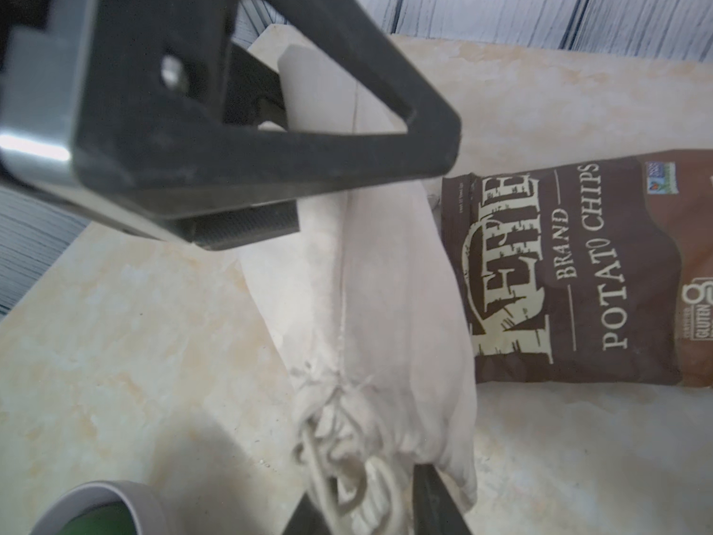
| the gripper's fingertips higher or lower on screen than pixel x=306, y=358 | lower |
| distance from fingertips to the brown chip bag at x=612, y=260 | 7.1 inches |
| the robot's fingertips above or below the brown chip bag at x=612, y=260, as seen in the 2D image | below |
